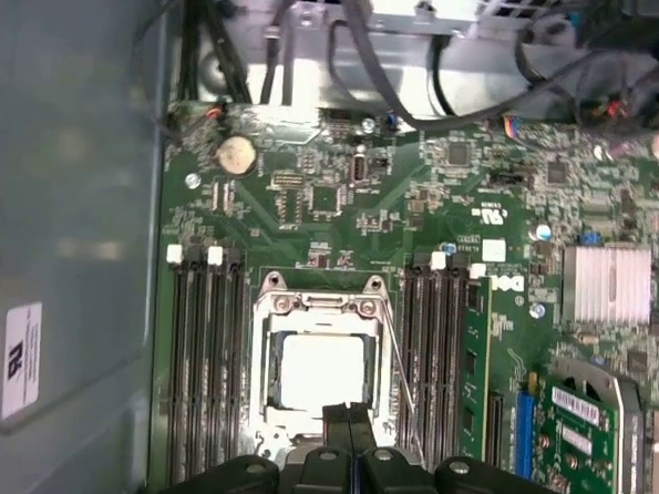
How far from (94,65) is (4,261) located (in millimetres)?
85

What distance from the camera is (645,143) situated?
25.7cm

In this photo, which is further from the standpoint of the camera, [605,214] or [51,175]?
[605,214]

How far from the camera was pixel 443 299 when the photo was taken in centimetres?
24.0

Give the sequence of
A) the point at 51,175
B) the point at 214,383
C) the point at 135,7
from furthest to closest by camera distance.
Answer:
the point at 214,383 → the point at 135,7 → the point at 51,175

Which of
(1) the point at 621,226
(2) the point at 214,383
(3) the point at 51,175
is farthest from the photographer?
(1) the point at 621,226

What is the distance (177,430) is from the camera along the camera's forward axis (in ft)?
0.758

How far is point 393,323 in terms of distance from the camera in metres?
0.242

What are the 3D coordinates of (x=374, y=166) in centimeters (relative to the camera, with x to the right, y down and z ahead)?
(2.5, -4.4, 24.3)

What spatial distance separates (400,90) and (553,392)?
0.604 ft

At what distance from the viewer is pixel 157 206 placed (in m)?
0.232

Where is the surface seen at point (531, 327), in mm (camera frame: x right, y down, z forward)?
(114, 45, 249)

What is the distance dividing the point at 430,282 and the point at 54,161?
181 mm

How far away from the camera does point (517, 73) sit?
0.870ft

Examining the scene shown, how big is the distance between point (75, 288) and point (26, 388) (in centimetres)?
3.9

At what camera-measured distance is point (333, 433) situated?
13.2cm

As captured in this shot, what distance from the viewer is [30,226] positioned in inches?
4.96

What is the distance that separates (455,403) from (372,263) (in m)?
0.089

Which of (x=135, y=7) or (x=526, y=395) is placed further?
(x=526, y=395)

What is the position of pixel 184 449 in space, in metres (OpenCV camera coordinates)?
(-0.077, 0.107, 0.230)

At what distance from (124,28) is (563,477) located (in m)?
0.285

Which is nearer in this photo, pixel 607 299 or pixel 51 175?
pixel 51 175

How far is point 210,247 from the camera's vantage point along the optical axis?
219mm
